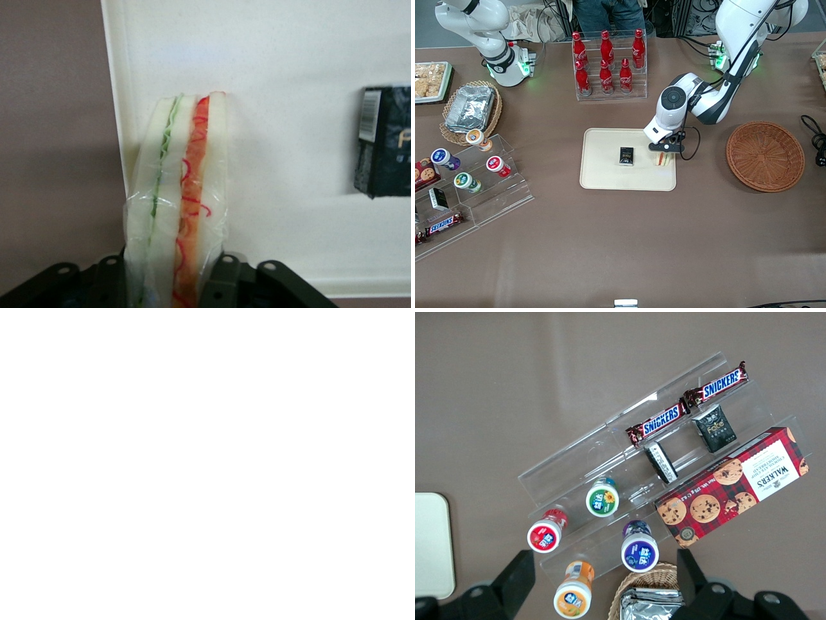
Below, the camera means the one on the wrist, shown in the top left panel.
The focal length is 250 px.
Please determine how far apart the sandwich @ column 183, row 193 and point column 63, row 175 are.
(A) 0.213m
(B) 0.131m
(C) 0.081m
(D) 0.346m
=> (B) 0.131m
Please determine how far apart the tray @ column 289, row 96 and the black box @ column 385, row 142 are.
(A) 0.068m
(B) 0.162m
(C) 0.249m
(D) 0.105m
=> (A) 0.068m
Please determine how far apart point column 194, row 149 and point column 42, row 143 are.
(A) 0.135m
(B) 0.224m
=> (A) 0.135m
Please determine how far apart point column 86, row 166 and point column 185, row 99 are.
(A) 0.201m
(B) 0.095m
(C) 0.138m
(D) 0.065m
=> (B) 0.095m
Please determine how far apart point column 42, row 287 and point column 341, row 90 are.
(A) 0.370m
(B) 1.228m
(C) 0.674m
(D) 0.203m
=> (D) 0.203m
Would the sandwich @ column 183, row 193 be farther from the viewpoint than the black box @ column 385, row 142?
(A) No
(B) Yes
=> (A) No
